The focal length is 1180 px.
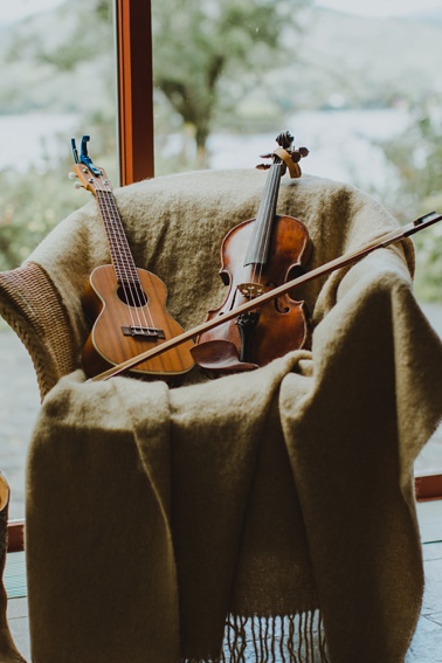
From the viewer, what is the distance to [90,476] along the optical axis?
2.07 meters

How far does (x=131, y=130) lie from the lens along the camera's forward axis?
2968 mm

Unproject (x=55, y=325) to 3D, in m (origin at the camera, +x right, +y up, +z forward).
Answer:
(-0.32, 0.01, 2.30)

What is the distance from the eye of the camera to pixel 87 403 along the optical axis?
2.10 metres

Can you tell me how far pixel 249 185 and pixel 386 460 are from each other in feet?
2.78

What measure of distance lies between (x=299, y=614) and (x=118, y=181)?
1.32m

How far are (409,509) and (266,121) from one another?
1.34m

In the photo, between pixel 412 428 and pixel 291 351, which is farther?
pixel 291 351

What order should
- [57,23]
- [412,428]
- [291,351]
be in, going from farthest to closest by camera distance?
[57,23]
[291,351]
[412,428]

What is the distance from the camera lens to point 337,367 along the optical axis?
2.03 metres

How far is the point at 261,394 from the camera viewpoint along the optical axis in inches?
81.7

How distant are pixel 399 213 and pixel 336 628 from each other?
59.4 inches

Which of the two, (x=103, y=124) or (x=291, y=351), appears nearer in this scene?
(x=291, y=351)

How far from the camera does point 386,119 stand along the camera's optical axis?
10.6 feet

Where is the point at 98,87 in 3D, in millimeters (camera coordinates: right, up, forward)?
(-311, 623, 2967)

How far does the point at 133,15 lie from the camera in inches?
115

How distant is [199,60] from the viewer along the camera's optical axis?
303 centimetres

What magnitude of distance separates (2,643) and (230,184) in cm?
114

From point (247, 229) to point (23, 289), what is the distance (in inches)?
21.2

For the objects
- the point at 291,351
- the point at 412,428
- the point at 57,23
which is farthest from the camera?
the point at 57,23

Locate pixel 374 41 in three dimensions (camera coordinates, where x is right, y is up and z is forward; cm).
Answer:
(42, 79, 319)

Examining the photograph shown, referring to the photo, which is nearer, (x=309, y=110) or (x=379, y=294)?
(x=379, y=294)

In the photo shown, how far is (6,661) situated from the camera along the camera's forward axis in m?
2.13
